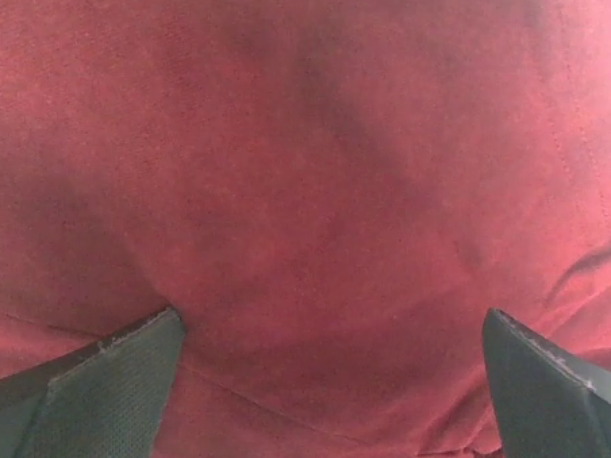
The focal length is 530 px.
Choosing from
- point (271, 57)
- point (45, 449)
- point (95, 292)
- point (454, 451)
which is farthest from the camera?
point (454, 451)

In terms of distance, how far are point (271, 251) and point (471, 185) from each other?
0.051m

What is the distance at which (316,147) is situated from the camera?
0.396 feet

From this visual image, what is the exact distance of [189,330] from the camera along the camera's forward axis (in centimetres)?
14.1

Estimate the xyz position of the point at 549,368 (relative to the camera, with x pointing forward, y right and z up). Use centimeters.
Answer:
(9.4, 4.6, -2.6)

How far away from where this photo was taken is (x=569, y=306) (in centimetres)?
15.0

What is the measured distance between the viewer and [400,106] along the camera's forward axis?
11.6 cm

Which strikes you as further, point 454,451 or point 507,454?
point 454,451

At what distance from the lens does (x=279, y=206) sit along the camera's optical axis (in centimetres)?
12.6

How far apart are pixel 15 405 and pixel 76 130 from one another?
0.055 metres

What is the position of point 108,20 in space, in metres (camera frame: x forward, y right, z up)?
(0.104, -0.036, 0.039)

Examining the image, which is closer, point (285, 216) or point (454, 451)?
point (285, 216)

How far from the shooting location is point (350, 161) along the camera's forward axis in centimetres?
12.3

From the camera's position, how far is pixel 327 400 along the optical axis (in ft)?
0.516

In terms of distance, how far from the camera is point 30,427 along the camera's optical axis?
0.269ft

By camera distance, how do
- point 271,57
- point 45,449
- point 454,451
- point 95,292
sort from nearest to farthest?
point 45,449, point 271,57, point 95,292, point 454,451

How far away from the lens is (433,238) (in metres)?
0.132

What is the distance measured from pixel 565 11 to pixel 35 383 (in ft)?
0.422

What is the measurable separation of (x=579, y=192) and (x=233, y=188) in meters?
0.088

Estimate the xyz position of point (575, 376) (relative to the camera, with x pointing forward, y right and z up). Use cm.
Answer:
(9.0, 4.8, -2.6)

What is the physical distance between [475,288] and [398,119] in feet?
0.176

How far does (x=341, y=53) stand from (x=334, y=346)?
0.253ft

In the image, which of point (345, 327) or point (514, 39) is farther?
point (345, 327)
